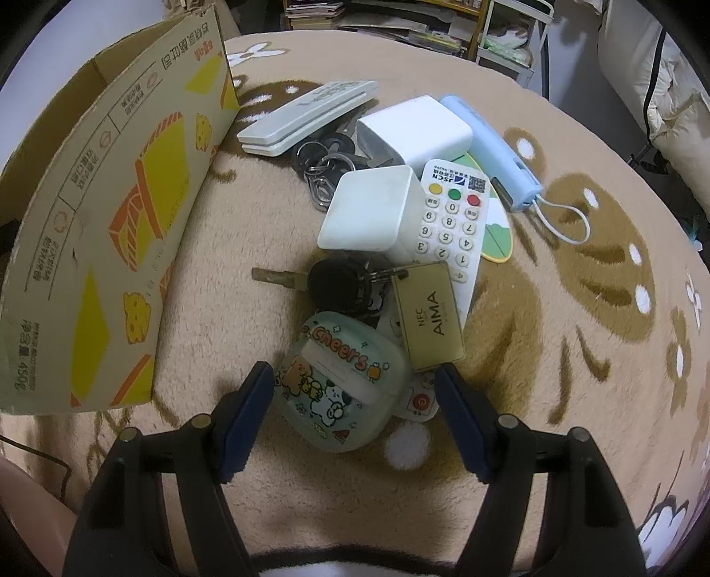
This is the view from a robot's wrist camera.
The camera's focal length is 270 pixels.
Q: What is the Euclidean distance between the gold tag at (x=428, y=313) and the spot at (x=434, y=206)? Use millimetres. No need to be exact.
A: Approximately 62 mm
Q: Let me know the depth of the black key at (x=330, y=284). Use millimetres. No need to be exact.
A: Approximately 132 mm
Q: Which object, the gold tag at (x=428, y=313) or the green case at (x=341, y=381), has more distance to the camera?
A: The gold tag
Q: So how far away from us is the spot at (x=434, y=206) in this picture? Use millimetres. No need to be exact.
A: Approximately 145 mm
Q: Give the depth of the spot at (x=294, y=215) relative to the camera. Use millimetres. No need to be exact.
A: Approximately 161 mm
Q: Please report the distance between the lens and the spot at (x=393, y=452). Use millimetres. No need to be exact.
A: Approximately 126 mm
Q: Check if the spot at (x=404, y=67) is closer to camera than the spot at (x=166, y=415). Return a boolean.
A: False
